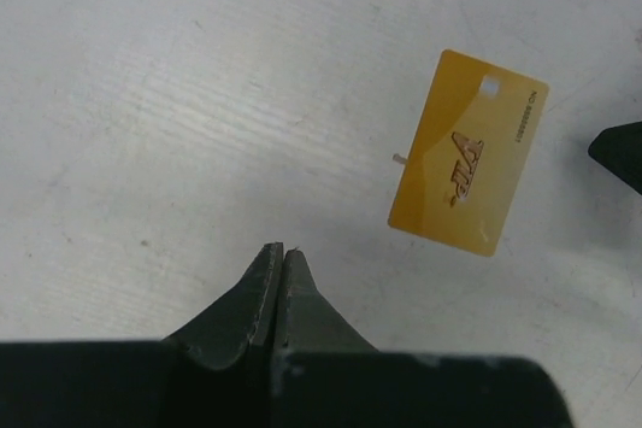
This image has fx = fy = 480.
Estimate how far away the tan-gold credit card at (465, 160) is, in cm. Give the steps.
Real size ~ 8.4 cm
Opposite edges: (439, 240), (497, 66)
Size in the image = sqrt((497 - 439)**2 + (240 - 66)**2) = 183 px
Distance = focal length * real size / size in the image = 480 * 8.4 / 183 = 22.0 cm
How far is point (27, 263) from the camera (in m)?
0.211
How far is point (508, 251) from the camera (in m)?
0.224
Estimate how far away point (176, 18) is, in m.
0.208
